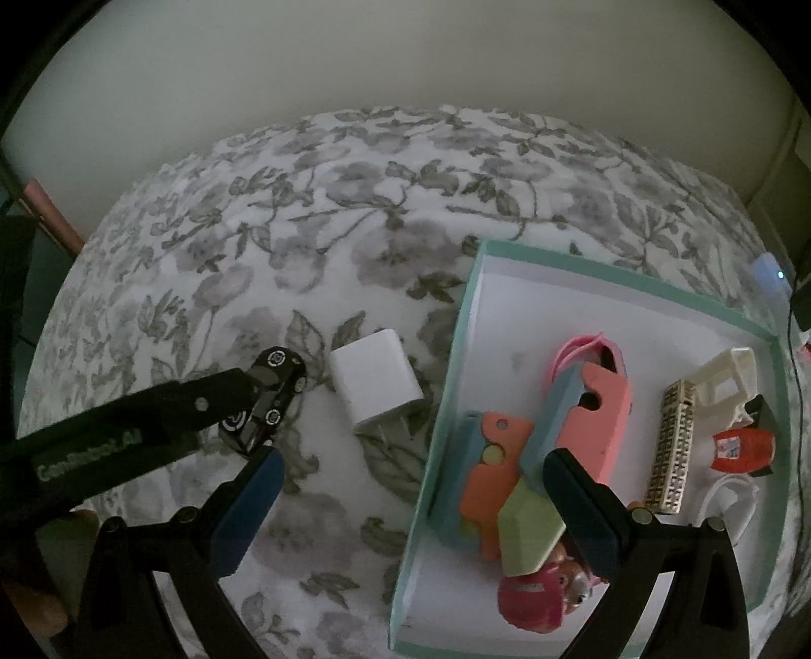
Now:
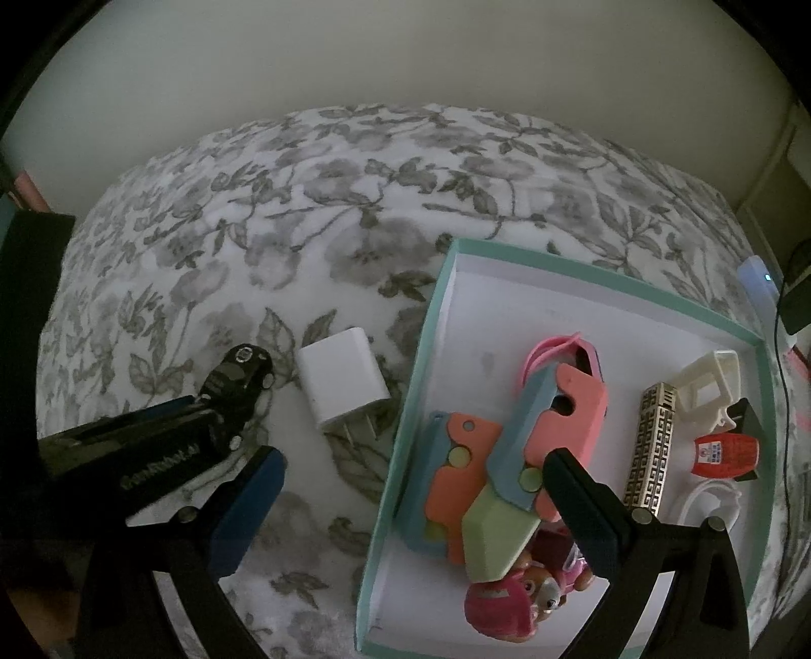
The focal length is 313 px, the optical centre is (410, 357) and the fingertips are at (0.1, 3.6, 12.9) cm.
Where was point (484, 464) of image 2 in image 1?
[517, 460]
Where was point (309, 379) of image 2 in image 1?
[343, 381]
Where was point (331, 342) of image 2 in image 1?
[363, 344]
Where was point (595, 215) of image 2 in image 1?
[613, 215]
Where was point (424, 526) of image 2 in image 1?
[459, 523]
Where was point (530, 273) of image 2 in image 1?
[555, 274]
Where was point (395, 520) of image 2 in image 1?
[430, 518]
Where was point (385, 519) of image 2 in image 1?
[421, 518]
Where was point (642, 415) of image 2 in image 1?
[665, 412]
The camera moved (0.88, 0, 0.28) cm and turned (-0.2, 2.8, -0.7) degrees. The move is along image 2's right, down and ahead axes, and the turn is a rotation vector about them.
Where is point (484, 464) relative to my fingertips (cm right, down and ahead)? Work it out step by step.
Same point in image 1: (517, 460)
Lens distortion: too large to triangulate
Estimated depth ~ 13.2 cm
Right of the camera ~ 3.3 cm
Down from the camera ~ 4.8 cm
Offset = (right, down, depth) - fingertips = (3.3, 4.8, 13.2) - (0.1, 3.6, 12.9) = (3.2, 1.2, 0.3) cm
Would the fingertips close on that exact spot? maybe
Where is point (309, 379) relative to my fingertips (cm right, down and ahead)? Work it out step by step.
Same point in image 1: (343, 381)
Lens distortion: too large to triangulate
Estimated depth ~ 15.2 cm
Right of the camera ~ -5.1 cm
Down from the camera ~ 1.1 cm
Offset = (right, down, depth) - fingertips = (-5.1, 1.1, 15.2) - (0.1, 3.6, 12.9) = (-5.2, -2.5, 2.3) cm
Would the fingertips close on that exact spot? no
